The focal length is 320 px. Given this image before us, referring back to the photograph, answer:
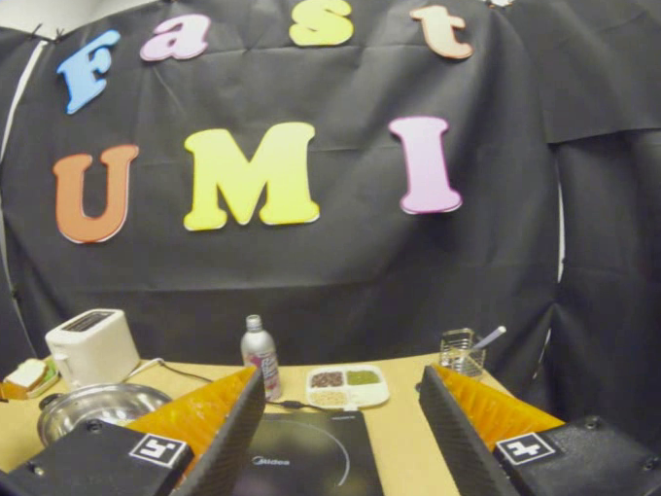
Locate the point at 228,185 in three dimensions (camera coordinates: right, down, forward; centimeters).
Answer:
(-26.4, -18.4, 76.5)

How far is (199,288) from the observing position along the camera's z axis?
770 millimetres

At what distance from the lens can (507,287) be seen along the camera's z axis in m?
0.785

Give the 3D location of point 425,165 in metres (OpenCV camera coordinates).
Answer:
(0.245, -0.243, 0.760)

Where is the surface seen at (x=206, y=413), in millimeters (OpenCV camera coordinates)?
(-47, 71, 96)

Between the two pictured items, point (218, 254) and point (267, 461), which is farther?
point (218, 254)

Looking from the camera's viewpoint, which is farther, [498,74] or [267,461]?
[498,74]

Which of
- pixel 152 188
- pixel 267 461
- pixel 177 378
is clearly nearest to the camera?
pixel 267 461

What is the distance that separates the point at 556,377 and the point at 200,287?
1139 millimetres

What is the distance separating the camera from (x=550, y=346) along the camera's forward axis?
0.785 m

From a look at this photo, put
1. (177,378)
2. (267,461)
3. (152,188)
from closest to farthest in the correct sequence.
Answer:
1. (267,461)
2. (177,378)
3. (152,188)

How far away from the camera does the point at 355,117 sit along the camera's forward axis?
2.508ft

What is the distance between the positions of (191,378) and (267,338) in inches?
10.36

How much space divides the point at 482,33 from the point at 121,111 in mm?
1201

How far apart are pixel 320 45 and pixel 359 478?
1113 millimetres

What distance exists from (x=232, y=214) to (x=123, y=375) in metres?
0.540

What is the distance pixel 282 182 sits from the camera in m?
0.773

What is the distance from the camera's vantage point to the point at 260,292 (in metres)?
0.784

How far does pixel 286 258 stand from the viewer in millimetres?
784

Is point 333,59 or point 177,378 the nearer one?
point 177,378

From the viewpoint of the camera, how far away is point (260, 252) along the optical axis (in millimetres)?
779

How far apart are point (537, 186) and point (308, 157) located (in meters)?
0.662

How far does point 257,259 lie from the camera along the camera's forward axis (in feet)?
2.558
